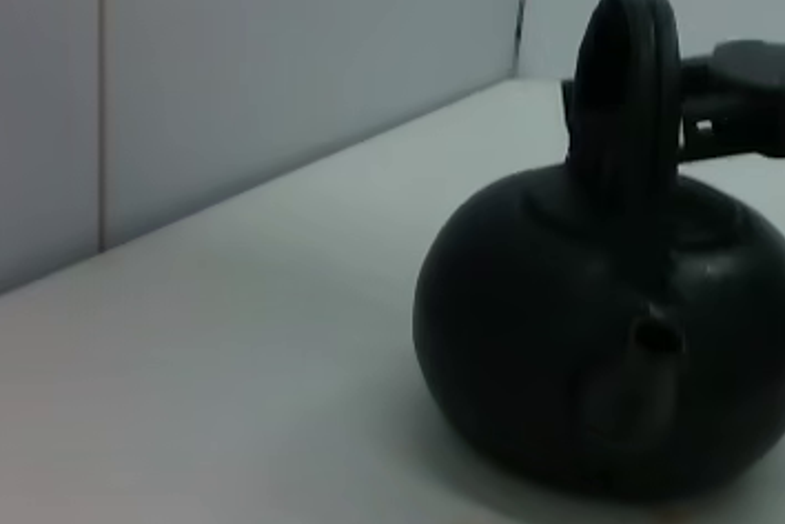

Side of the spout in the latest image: right.
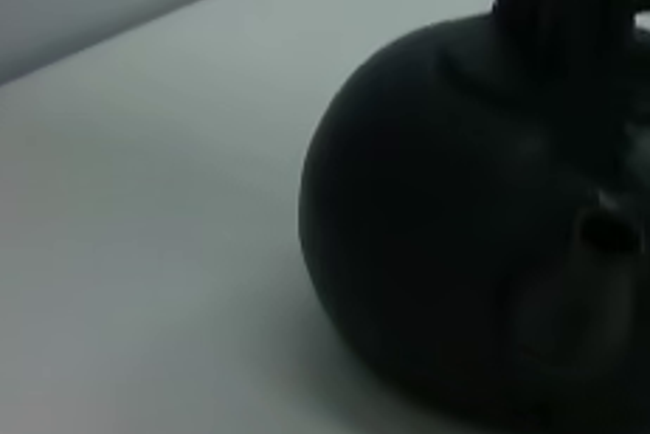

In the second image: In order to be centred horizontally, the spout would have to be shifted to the left.
